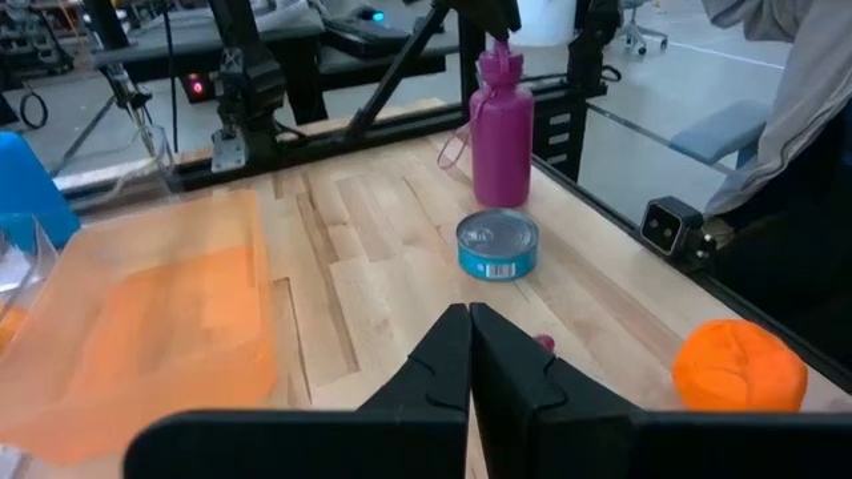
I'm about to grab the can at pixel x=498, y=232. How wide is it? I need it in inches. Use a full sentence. A gripper closing on the can at pixel x=498, y=232 needs an opening of about 3 inches.
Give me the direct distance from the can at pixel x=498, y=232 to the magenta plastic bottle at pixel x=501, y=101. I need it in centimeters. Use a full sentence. The Euclidean distance from the can at pixel x=498, y=232 to the magenta plastic bottle at pixel x=501, y=101 measures 14 centimeters.
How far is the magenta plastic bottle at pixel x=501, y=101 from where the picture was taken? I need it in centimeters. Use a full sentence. The magenta plastic bottle at pixel x=501, y=101 is at a depth of 47 centimeters.
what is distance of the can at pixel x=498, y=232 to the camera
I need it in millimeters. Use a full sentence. In camera coordinates, the can at pixel x=498, y=232 has a depth of 448 millimeters.
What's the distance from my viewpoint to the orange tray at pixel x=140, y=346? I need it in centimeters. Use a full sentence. The orange tray at pixel x=140, y=346 has a depth from the camera of 40 centimeters.
